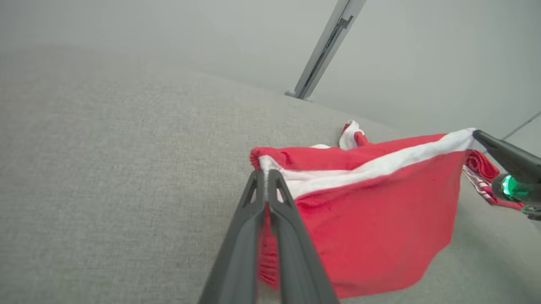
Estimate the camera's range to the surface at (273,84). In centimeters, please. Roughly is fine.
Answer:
Its depth is about 71 cm.
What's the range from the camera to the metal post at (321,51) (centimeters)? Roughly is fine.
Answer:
About 66 cm from the camera.
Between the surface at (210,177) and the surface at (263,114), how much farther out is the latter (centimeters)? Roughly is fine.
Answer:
Just about 11 cm.
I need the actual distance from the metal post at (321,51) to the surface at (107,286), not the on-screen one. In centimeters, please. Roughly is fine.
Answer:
About 73 cm apart.
